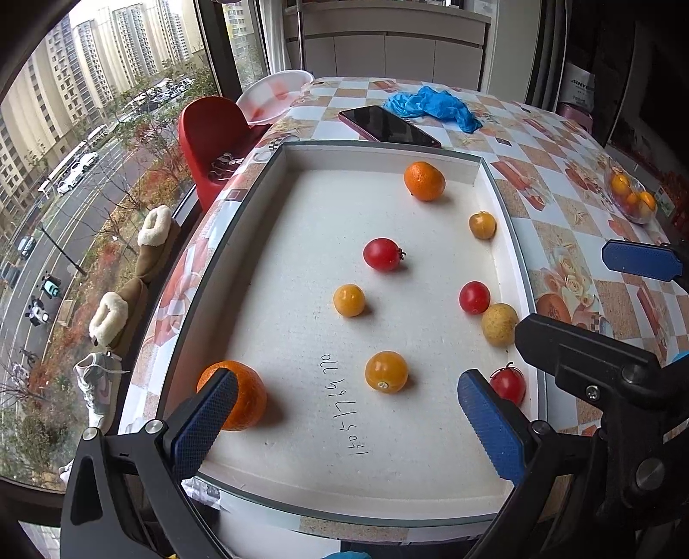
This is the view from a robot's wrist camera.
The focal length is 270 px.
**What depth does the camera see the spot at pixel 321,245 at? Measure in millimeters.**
approx. 205 millimeters

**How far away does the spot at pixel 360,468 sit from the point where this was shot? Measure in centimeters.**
approx. 12.3 centimeters

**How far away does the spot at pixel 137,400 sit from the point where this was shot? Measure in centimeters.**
approx. 14.2 centimeters

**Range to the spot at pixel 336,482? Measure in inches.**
approx. 4.7 inches

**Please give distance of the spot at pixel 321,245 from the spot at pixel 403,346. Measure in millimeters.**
approx. 100 millimeters

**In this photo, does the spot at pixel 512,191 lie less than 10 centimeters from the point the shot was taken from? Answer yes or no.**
no

